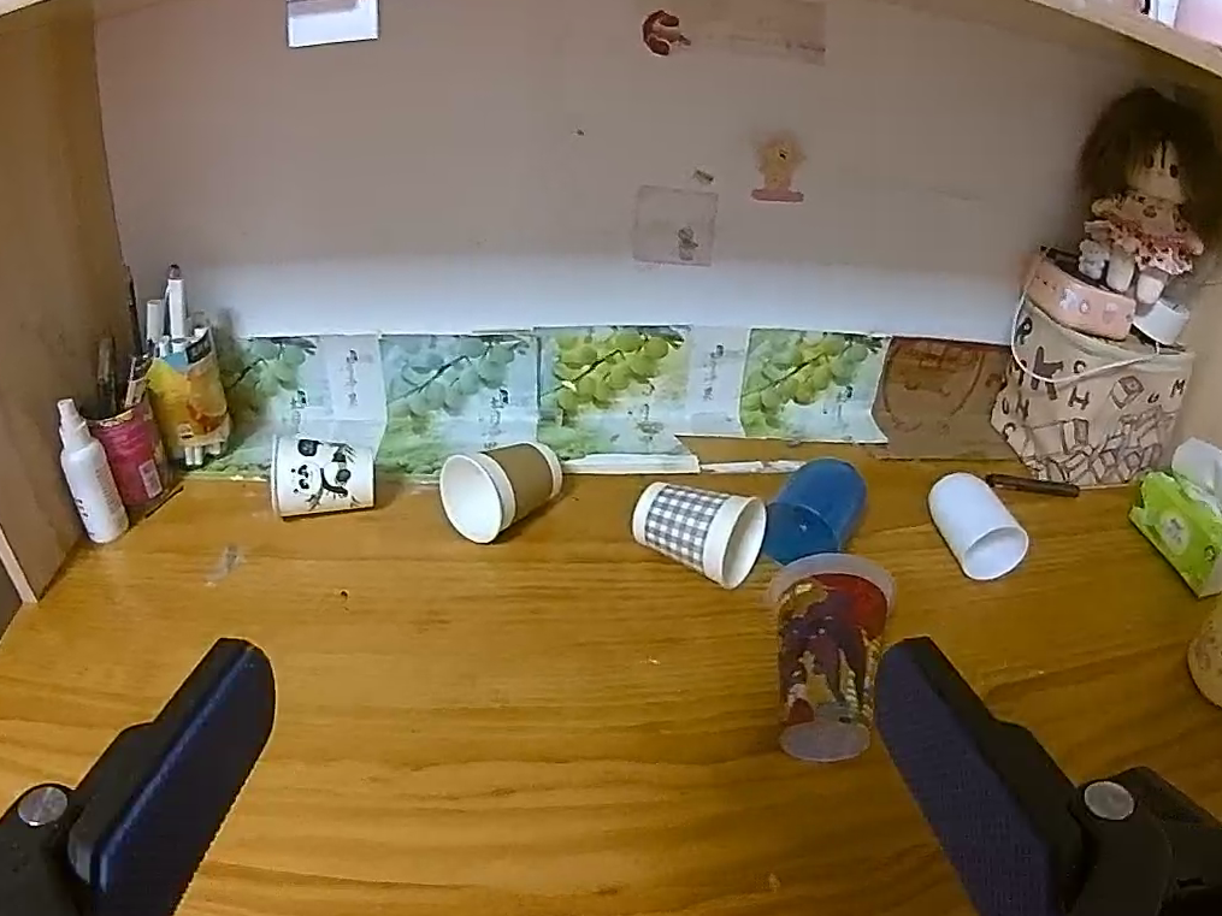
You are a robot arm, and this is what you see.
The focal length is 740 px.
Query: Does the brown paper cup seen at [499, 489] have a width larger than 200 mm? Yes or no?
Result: no
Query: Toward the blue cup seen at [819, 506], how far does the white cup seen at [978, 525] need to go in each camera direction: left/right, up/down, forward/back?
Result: left 139 mm / up 19 mm / forward 12 mm
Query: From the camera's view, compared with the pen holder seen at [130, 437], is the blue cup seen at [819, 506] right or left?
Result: right
